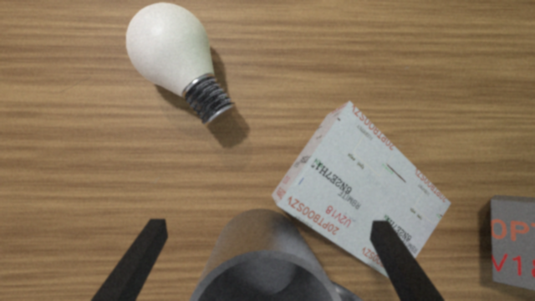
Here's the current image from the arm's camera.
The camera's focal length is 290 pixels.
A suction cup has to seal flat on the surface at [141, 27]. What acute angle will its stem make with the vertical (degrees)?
About 21°.
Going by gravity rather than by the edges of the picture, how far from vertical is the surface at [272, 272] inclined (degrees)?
About 90°.
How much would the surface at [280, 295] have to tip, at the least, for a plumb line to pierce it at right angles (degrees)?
About 89°.
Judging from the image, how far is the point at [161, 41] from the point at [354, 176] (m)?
About 0.140 m.
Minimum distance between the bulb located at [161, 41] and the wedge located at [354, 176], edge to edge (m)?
About 0.056 m.
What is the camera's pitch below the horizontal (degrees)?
About 86°.
